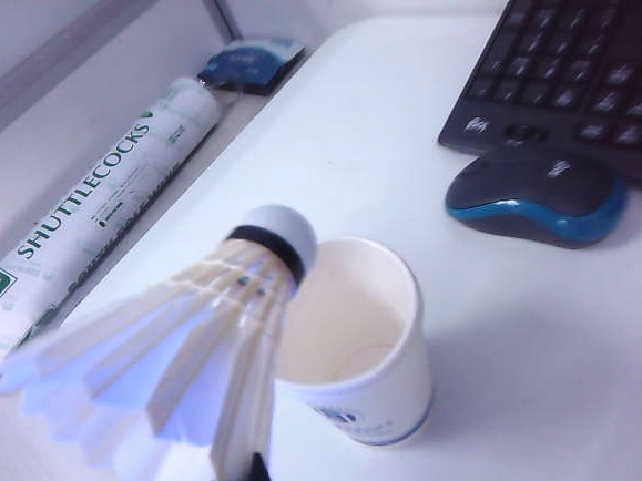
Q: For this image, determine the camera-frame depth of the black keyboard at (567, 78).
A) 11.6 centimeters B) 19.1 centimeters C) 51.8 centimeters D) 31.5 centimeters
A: D
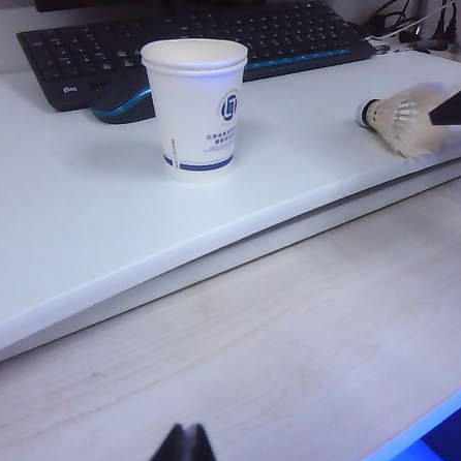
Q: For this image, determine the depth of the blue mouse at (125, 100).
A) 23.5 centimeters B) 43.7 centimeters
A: B
